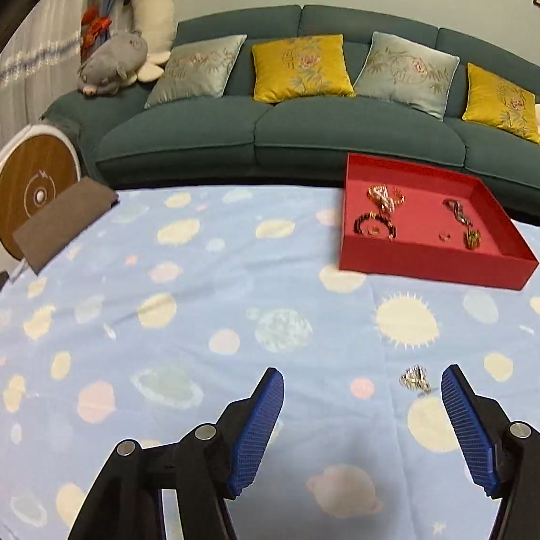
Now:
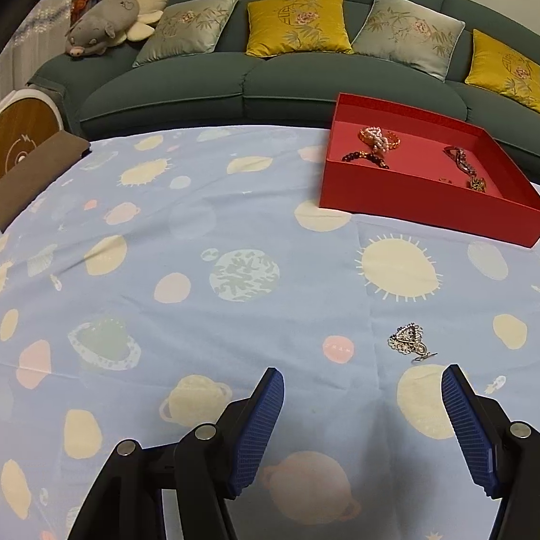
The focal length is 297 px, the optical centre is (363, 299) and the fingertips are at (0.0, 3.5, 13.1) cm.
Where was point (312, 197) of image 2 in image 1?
[333, 261]
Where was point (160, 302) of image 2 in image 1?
[216, 354]
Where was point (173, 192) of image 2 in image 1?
[210, 254]
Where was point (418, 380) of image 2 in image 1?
[423, 409]
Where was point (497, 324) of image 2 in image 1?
[487, 362]
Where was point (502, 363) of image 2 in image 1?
[492, 392]
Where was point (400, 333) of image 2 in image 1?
[408, 373]
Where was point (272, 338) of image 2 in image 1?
[310, 381]
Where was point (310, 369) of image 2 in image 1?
[341, 404]
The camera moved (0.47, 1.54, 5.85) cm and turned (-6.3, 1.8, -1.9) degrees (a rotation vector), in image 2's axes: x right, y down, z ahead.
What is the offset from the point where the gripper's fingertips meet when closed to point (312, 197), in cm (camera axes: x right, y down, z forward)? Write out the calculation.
In image 1: (333, 261)
Lens distortion: too large to triangulate
Estimated depth ≈ 26.2 cm
Right of the camera ≈ -4.8 cm
Down from the camera ≈ -9.5 cm
Offset = (right, down, depth) - fingertips = (-4.8, -9.5, 26.2) - (0.0, 3.5, 13.1) = (-4.8, -13.0, 13.1) cm
Is that point where the fingertips would close? no
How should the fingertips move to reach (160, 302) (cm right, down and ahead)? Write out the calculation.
In image 1: (216, 354)
Lens distortion: too large to triangulate
Estimated depth ≈ 16.9 cm
Right of the camera ≈ -14.0 cm
Down from the camera ≈ 0.2 cm
Offset = (right, down, depth) - fingertips = (-14.0, 0.2, 16.9) - (0.0, 3.5, 13.1) = (-14.0, -3.3, 3.8) cm
Is that point where the fingertips would close? no
